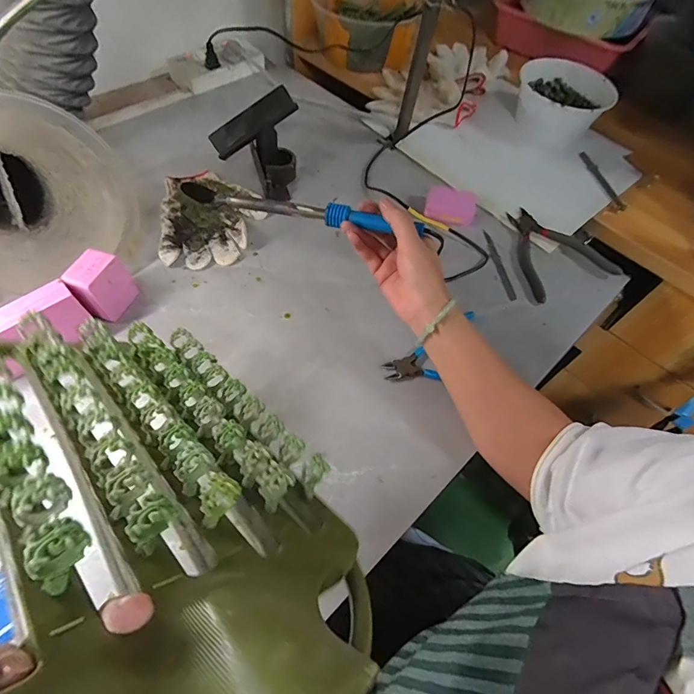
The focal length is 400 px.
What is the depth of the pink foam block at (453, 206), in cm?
63.5
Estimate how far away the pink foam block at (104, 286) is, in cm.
48.0
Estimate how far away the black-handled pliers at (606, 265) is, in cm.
59.8
